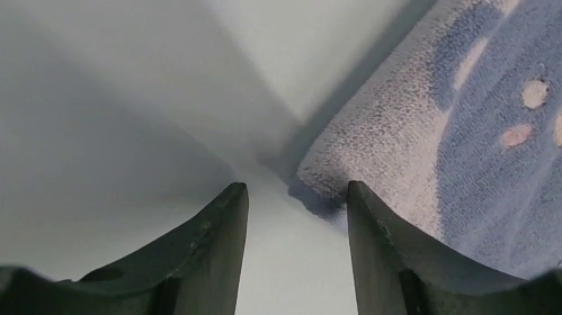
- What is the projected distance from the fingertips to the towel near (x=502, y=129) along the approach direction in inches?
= 1.6
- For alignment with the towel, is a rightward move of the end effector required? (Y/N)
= Y.
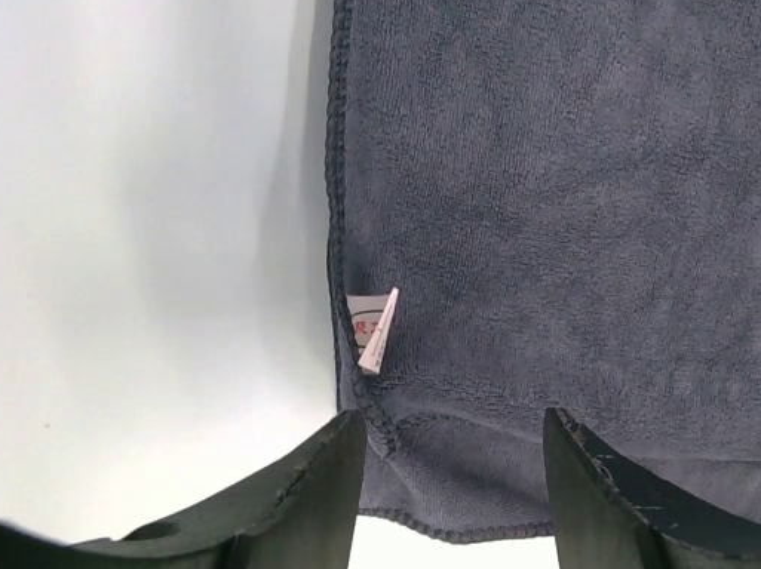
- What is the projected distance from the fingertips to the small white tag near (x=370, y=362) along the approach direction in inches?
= 0.9
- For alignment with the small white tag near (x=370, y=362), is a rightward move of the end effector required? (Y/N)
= N.
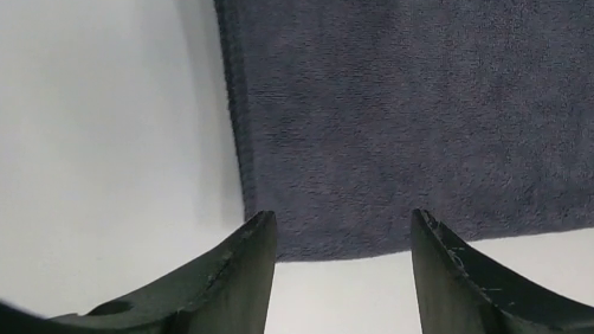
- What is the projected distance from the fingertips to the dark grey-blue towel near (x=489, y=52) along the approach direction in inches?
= 3.6
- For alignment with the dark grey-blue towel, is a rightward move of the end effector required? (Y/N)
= Y.
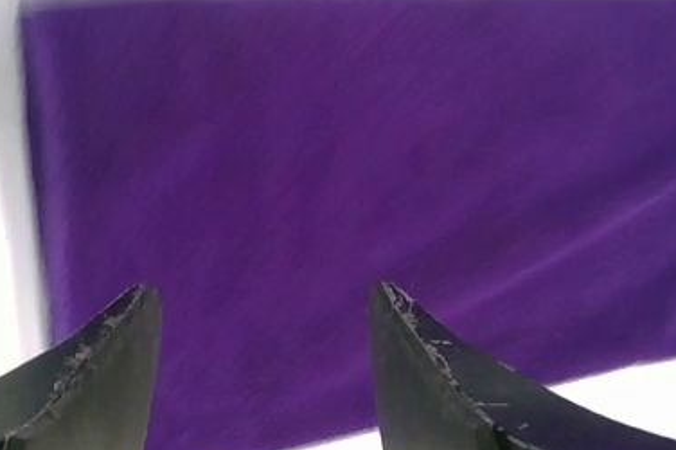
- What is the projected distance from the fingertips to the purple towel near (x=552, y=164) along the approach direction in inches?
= 3.4
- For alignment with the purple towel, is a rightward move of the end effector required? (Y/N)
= Y.
